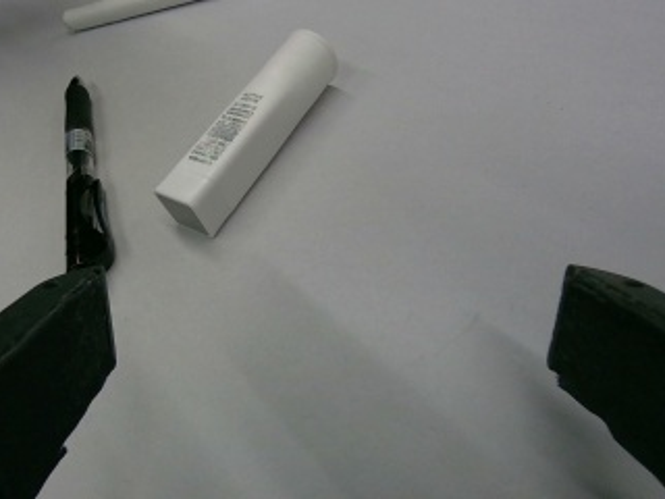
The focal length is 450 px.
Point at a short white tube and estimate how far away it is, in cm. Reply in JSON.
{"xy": [202, 192], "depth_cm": 14.7}
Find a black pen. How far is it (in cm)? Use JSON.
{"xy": [88, 233], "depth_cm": 16.3}
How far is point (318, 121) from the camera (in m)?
0.180
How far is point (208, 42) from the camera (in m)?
0.239
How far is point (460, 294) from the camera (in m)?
0.124
